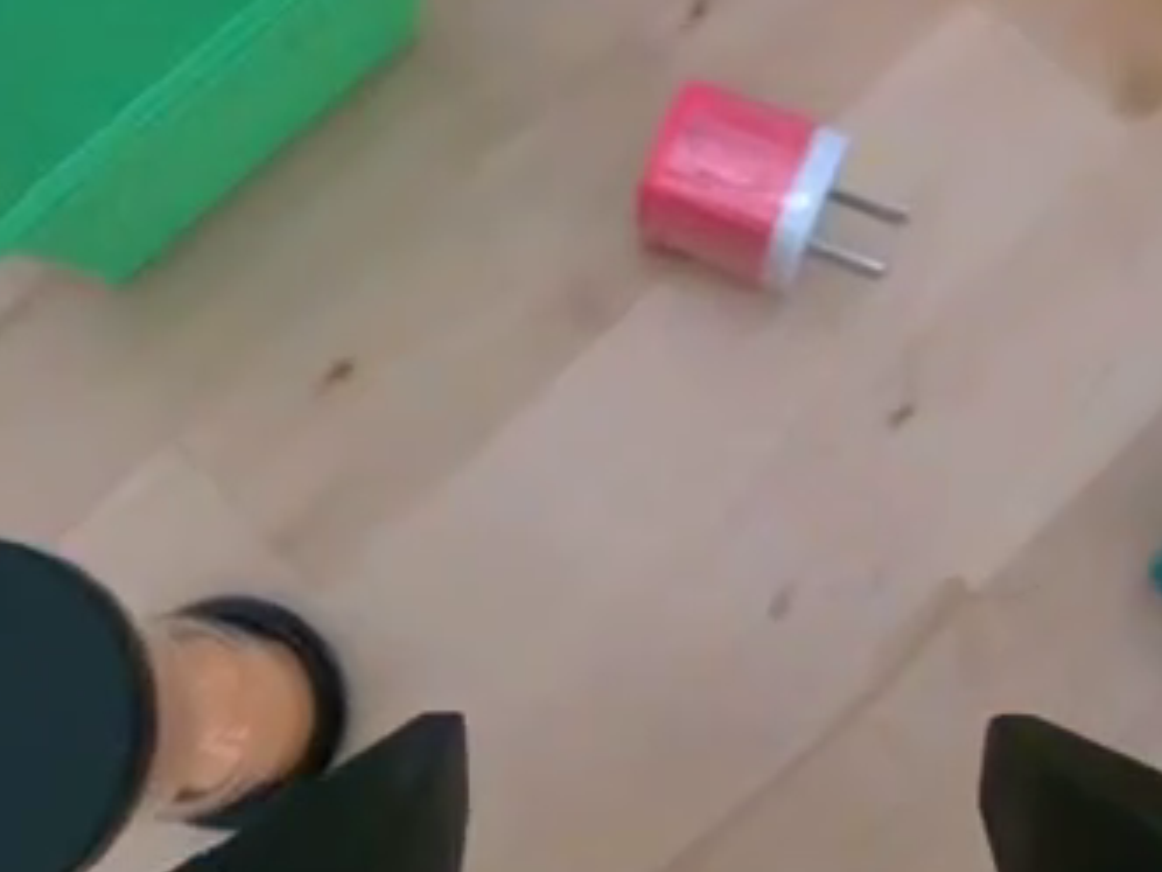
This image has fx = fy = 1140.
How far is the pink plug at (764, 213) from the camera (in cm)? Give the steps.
True size ≈ 3.4 cm
Endpoints: (737, 283), (803, 117)
Apparent size = sqrt((803 - 737)^2 + (283 - 117)^2) = 179 px
Distance = focal length * true size / apparent size = 1140 * 3.4 / 179 = 21.7 cm
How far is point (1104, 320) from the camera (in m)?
0.237
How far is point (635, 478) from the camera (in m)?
0.233
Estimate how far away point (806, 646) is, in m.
0.229
